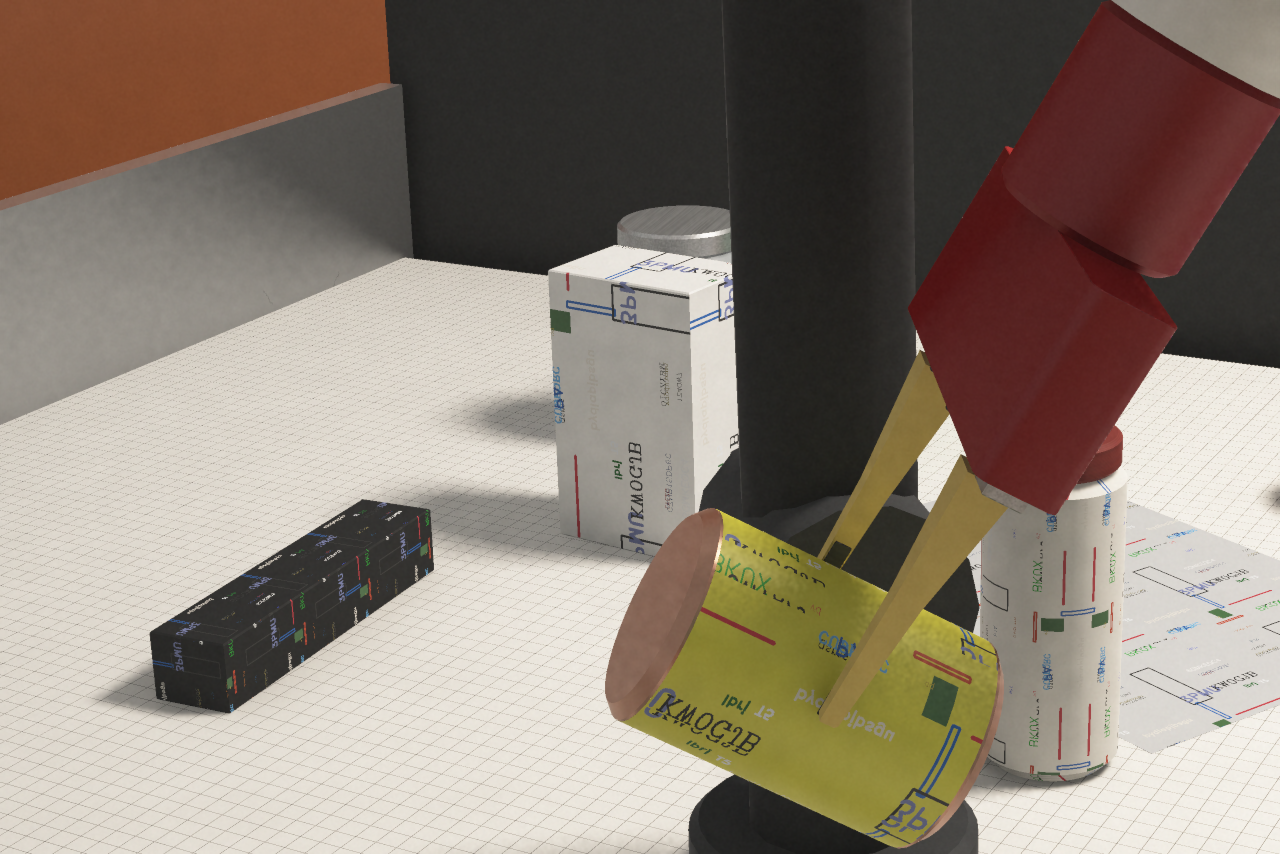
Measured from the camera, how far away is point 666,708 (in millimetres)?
739

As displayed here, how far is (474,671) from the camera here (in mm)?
1160

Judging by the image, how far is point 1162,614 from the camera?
1.196 meters

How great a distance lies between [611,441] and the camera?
50.55 inches

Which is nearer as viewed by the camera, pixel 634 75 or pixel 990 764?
pixel 990 764

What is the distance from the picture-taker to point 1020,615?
3.306 feet

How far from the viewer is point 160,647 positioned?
1130 millimetres

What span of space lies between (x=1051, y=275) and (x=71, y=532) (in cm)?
80.6

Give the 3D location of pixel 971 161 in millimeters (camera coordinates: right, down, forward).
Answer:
(228, -183, 1653)

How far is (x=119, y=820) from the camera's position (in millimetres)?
1029

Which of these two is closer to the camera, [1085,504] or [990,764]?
[1085,504]

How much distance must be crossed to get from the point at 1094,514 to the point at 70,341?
823 millimetres

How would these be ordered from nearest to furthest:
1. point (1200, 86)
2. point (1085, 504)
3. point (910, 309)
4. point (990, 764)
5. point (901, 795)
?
point (1200, 86)
point (901, 795)
point (910, 309)
point (1085, 504)
point (990, 764)

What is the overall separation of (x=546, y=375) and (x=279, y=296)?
27.2 cm

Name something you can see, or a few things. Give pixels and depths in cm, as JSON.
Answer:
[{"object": "box", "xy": [290, 605], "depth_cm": 115.9}]

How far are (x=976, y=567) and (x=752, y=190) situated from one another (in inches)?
18.67

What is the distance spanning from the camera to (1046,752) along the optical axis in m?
1.023

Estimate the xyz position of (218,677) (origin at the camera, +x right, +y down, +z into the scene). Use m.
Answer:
(-0.196, 0.117, 1.119)
